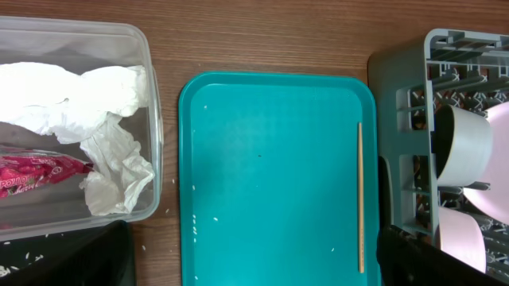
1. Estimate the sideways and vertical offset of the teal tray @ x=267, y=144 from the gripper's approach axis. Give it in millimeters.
Go 18 mm right and 97 mm down.
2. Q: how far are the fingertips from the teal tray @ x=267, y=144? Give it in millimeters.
My estimate: 290 mm.
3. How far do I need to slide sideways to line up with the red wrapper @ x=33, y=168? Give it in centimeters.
Roughly 21.0 cm left.
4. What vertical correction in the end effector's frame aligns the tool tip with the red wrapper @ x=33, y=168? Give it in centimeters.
It's 5.5 cm down.
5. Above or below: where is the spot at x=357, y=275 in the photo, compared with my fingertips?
In the photo, the spot at x=357, y=275 is below the fingertips.
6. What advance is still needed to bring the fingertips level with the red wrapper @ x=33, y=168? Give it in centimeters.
Around 13.5 cm forward.
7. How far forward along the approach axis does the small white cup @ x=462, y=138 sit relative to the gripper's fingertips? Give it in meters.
The small white cup @ x=462, y=138: 0.218 m.
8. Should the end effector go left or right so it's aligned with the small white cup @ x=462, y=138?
Going by the photo, right.
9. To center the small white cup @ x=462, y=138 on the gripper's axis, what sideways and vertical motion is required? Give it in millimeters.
Go 258 mm right and 62 mm down.
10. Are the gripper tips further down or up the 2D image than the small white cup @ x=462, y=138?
In the 2D image, the gripper tips appear further down.
